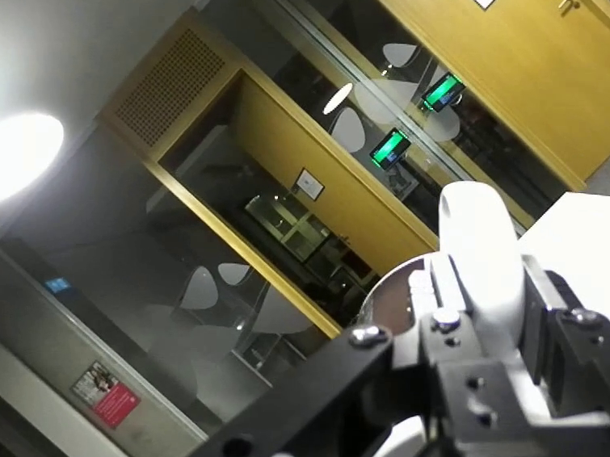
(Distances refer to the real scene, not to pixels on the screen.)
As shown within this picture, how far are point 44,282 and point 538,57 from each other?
397.1 cm

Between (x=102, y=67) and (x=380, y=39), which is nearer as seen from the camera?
(x=102, y=67)

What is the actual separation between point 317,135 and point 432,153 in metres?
0.841

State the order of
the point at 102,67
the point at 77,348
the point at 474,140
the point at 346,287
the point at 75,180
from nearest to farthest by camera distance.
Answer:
the point at 102,67, the point at 474,140, the point at 77,348, the point at 75,180, the point at 346,287

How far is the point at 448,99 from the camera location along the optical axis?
359.7cm

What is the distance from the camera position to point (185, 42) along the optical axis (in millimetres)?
4039

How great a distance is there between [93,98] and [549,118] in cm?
315.7

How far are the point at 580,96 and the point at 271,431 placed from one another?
4230mm

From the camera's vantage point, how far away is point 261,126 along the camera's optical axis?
4.398m

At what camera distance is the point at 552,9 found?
3696 millimetres

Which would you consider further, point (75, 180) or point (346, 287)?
point (346, 287)

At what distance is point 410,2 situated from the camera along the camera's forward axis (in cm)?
385.1

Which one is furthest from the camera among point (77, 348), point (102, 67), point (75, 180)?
point (75, 180)

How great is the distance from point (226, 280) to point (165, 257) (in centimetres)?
136.3

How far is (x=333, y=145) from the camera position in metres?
3.973

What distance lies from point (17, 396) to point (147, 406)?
938 millimetres

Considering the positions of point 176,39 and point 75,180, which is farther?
point 75,180

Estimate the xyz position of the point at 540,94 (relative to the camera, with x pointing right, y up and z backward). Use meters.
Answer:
(1.680, 0.955, -3.760)

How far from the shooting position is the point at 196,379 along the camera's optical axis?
15.293ft

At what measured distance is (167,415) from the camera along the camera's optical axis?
4.260 metres

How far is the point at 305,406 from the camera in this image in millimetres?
99

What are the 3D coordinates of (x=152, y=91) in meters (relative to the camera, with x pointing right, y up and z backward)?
(-1.064, 0.974, -4.104)

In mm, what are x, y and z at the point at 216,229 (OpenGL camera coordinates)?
(-615, -9, -4079)
